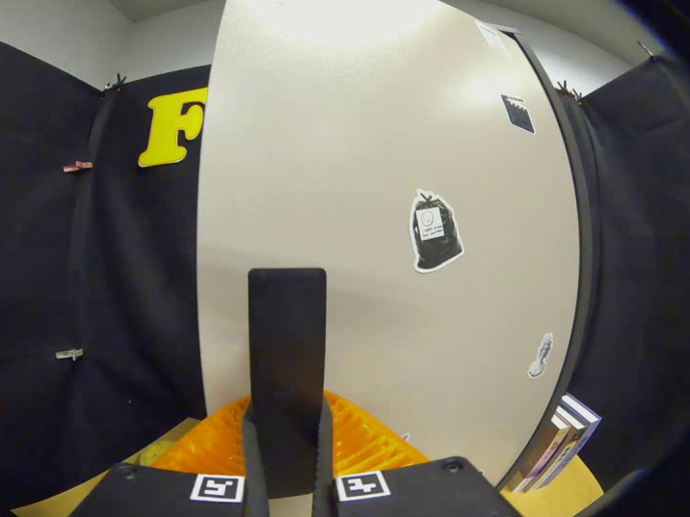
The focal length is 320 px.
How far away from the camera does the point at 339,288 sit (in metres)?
0.143

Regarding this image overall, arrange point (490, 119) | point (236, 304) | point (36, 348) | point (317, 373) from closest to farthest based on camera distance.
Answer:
1. point (317, 373)
2. point (236, 304)
3. point (490, 119)
4. point (36, 348)

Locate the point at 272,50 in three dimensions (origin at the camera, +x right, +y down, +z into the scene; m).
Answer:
(-0.034, -0.132, 0.135)

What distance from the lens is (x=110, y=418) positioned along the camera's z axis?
0.660 metres

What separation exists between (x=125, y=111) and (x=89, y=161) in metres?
0.235

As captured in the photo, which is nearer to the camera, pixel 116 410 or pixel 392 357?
pixel 392 357

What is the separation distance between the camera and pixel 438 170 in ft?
0.504

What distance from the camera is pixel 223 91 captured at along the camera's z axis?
5.12 inches

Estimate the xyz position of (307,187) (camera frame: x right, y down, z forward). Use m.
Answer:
(-0.016, -0.037, 0.140)

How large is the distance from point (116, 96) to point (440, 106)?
3.752ft

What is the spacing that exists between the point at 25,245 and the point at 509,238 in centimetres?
111.9

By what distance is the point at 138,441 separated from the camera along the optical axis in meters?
0.682

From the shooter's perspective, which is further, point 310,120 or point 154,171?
point 154,171

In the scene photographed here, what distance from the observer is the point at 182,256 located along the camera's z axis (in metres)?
0.755

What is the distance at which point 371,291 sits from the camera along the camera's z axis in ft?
0.480

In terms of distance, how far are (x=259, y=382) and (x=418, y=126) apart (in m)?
0.156

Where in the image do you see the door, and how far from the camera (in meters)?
[379, 141], 0.147 meters

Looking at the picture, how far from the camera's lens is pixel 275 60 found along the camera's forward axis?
0.445 ft
